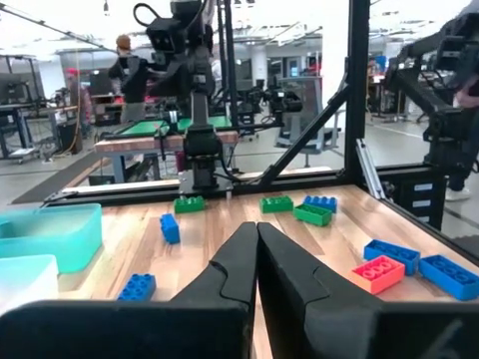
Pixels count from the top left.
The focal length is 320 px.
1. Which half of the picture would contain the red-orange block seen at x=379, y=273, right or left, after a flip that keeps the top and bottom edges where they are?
Left
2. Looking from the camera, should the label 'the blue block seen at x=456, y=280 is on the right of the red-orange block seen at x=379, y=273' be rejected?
No
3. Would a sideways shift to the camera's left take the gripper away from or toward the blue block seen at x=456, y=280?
Away from
